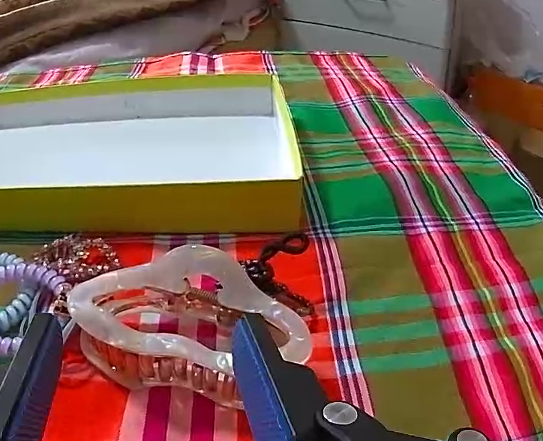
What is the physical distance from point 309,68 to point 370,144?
151mm

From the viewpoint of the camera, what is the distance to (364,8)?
2.849 ft

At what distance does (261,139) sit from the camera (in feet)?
1.07

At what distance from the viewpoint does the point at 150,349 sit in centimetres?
14.8

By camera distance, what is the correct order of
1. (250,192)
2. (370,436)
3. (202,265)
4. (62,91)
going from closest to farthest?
(370,436), (202,265), (250,192), (62,91)

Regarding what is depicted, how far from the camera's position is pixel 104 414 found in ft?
0.51

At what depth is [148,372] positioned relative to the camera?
0.16m

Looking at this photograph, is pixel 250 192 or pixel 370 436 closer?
pixel 370 436

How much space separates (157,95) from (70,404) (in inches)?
9.96

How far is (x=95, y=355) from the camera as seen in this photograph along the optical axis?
16.9 centimetres

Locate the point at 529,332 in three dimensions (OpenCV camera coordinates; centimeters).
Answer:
(13.1, 5.3, 19.8)

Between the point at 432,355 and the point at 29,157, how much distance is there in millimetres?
287

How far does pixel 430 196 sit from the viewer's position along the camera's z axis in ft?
0.91

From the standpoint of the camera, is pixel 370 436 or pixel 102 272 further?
pixel 102 272

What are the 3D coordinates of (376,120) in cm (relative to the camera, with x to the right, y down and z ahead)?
(8.6, -7.7, 35.6)

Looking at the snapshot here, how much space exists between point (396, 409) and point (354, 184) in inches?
5.93

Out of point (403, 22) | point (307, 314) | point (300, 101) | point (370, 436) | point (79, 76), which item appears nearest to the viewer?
point (370, 436)

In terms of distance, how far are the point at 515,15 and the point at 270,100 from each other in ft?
3.29

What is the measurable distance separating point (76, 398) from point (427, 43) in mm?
900

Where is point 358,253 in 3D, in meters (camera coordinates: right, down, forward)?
(0.045, 0.017, 0.236)

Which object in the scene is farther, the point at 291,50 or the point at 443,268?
the point at 291,50

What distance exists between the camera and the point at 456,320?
8.03 inches

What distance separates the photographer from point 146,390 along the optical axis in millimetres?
166
